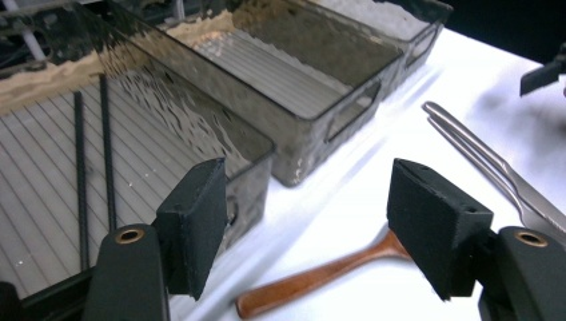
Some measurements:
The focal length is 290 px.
| sensor-to-surface at 263,143 distance (centimetres) | 18 |
| closer to viewer the surface at 423,225 vs the brown wooden spoon at 314,277 | surface at 423,225 |
| the surface at 418,174 camera range (centimetres) | 9 |
| the surface at 341,169 depth from viewpoint (centimetres) | 27 |
| front-most of the surface at 250,201, the surface at 451,211 | surface at 451,211 |
